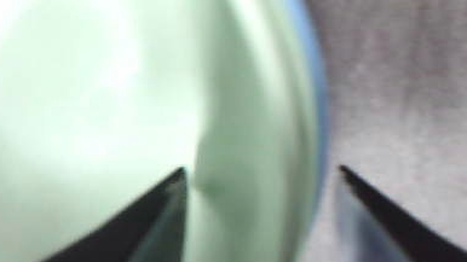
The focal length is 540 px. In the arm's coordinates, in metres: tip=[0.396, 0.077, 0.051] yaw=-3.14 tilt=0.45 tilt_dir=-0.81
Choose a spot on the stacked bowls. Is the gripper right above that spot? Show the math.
Stacked bowls: at (86, 52)
Going straight down, the gripper lands at: (276, 170)
Gap right in the image ≈ -0.065 m
Gap up in the image ≈ 0.030 m
Image right, in the arm's axes = (cos(yaw), sin(yaw)) = (cos(-3.14), sin(-3.14)) = (-1.000, -0.002)
Image up, in the arm's axes = (-sin(yaw), cos(yaw)) = (0.002, -1.000)
Move = gap right × image right + gap up × image up = -0.065 × (-1.000, -0.002) + 0.030 × (0.002, -1.000) = (0.065, -0.030) m
Goal = tip + move = (0.396, 0.077) + (0.065, -0.030) = (0.461, 0.047) m
Distance to move = √(0.065² + (-0.030)²) = 0.072 m
Lined up (within 0.02 m)? 0.072 ≥ 0.02, so no
